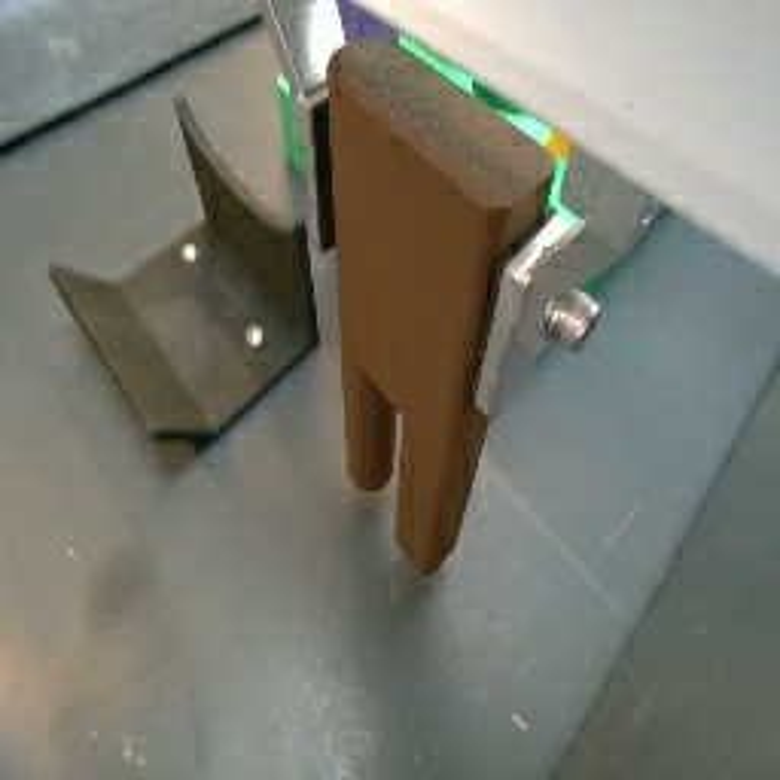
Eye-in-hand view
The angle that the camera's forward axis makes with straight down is 35°.
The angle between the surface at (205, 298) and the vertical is 89°.
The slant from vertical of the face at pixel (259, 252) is 0°.
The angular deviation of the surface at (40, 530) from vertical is 90°.
